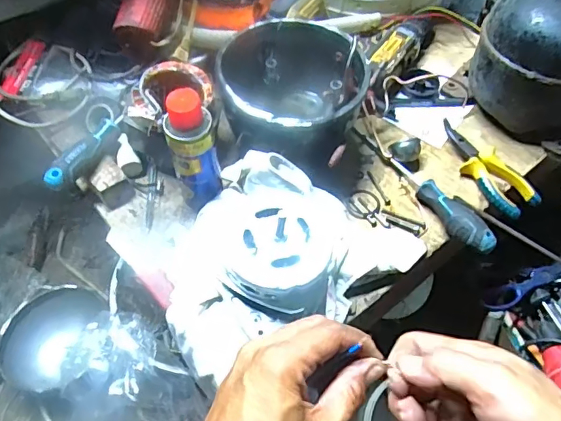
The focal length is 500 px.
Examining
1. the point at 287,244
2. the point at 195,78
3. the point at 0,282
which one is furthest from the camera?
the point at 0,282

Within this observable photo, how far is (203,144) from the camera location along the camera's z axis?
0.52 meters

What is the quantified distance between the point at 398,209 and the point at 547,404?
364 mm

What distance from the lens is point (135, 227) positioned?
610mm

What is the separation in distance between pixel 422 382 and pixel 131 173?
0.46m

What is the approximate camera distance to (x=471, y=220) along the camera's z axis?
0.57 meters

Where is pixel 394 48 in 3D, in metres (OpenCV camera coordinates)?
(0.165, -0.234, 0.714)

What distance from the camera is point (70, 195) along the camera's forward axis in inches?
40.14

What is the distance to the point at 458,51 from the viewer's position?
0.80 meters

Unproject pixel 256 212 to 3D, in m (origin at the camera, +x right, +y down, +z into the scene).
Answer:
(-0.025, 0.002, 0.509)

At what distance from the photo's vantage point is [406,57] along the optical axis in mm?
721

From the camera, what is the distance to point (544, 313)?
0.76 metres

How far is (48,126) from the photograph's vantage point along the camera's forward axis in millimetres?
658

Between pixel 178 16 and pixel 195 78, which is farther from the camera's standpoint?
pixel 178 16

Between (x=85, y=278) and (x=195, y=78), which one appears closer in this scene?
(x=195, y=78)

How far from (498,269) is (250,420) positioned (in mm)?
603

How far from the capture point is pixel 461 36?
0.81 m

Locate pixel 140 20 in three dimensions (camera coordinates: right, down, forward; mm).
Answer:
(-181, -245, 638)

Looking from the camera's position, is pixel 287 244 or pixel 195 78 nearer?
pixel 287 244

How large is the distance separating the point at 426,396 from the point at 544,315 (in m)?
0.51

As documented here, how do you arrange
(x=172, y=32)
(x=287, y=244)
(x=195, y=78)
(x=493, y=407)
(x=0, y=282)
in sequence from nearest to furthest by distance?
(x=493, y=407)
(x=287, y=244)
(x=195, y=78)
(x=172, y=32)
(x=0, y=282)

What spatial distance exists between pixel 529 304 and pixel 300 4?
58.4cm

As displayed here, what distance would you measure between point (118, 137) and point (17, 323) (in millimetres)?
395
